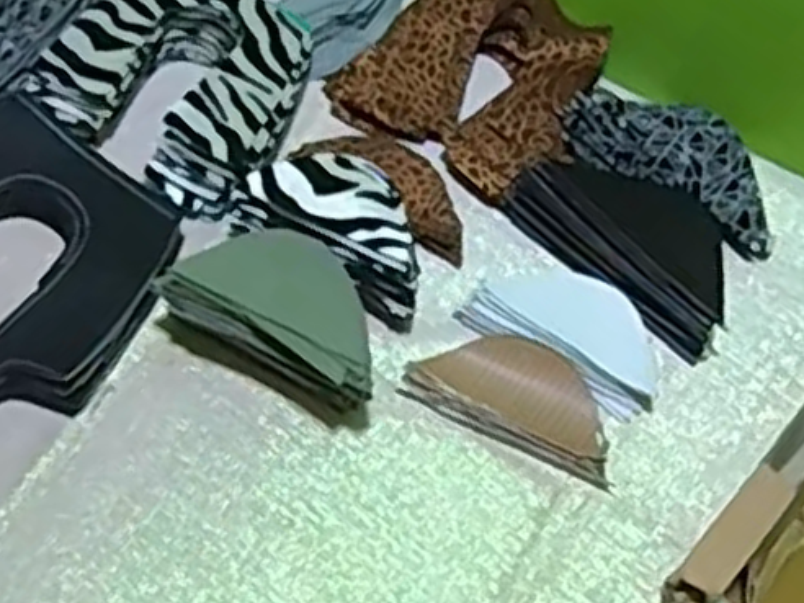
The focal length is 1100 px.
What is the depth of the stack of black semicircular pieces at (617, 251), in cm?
67.4
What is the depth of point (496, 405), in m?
0.627
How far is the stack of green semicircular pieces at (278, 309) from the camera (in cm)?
60.9
